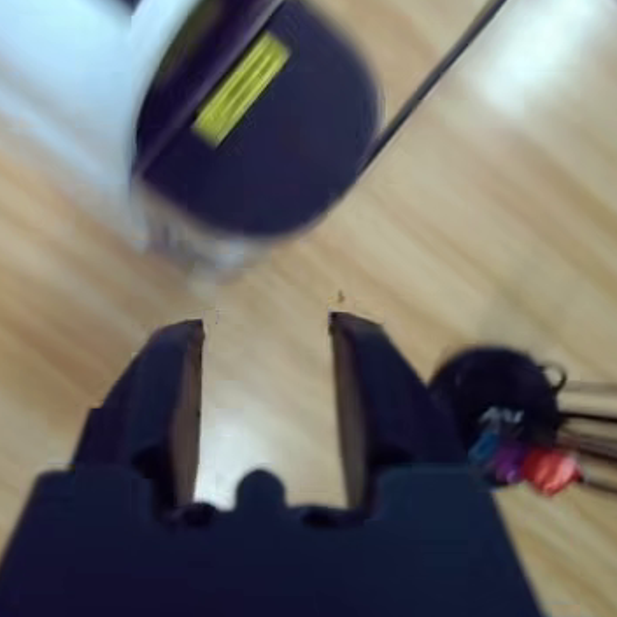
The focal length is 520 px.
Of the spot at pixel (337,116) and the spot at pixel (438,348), the spot at pixel (337,116) is higher.
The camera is thirty-seven centimetres above the table.
